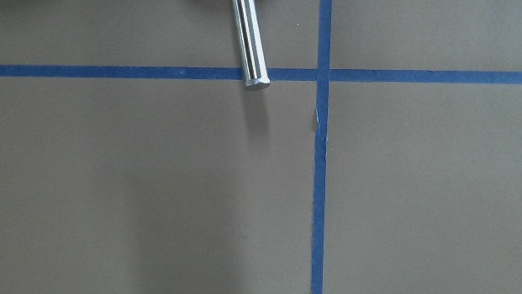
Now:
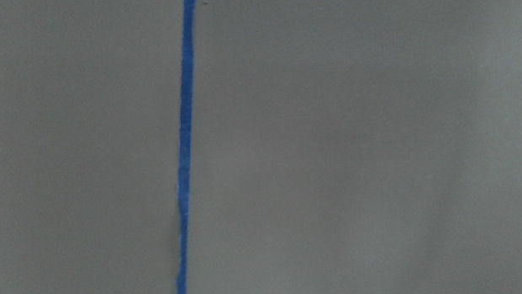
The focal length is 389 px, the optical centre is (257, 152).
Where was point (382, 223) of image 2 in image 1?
out of view
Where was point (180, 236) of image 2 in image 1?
out of view
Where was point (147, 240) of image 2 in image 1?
out of view
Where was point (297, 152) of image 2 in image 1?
out of view
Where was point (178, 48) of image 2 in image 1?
out of view
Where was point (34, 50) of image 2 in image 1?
out of view
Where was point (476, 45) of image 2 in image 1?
[94, 147]
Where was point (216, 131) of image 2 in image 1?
out of view
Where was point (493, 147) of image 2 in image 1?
[114, 229]
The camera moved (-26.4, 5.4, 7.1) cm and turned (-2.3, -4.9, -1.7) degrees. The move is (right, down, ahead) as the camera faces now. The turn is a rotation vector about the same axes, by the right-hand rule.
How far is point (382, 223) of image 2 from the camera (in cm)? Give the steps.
In image 1: out of view, so can't triangulate
Estimated depth ~ 29.1 cm
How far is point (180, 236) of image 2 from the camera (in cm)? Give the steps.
In image 1: out of view, so can't triangulate
Estimated depth ~ 31.3 cm
